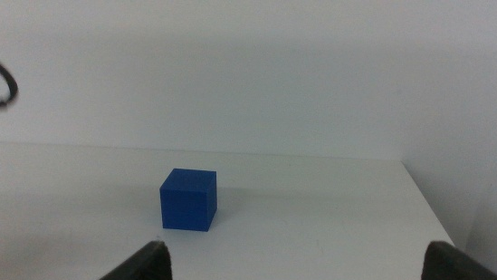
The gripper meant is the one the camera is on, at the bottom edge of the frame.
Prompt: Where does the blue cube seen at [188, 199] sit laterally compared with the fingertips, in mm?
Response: left: 98 millimeters

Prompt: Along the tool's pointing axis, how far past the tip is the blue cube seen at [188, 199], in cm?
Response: about 29.4 centimeters

